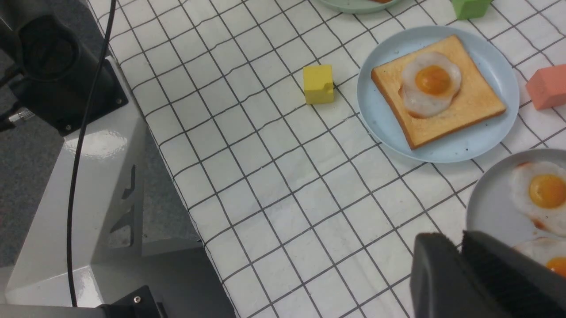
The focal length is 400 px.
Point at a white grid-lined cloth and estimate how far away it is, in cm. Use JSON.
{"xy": [311, 204], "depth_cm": 46.7}
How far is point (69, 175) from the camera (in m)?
0.529
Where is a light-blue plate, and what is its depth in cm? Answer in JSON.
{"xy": [460, 146], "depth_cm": 47.1}
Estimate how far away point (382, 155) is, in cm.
47.9
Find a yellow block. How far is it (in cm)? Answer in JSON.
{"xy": [317, 74], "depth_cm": 49.0}
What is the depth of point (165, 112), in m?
0.533
